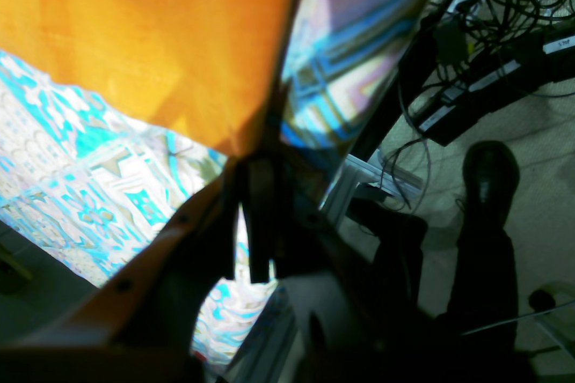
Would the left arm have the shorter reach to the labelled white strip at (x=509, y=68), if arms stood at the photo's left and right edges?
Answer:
no
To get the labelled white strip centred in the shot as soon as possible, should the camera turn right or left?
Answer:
right
